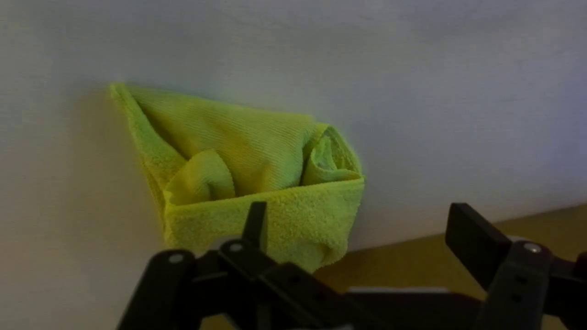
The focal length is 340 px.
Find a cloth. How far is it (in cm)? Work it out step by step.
Location: (239, 138)
Edges: (141, 164), (360, 203)
Size in pixels = sqrt((360 - 141)**2 + (203 - 164)**2) = 222 px
Physical size ~ 16.2 cm
Depth = focal length * physical size / size in pixels = 340 * 16.2 / 222 = 24.8 cm
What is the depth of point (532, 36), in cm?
21.7
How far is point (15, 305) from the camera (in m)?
0.435
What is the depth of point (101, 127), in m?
0.283
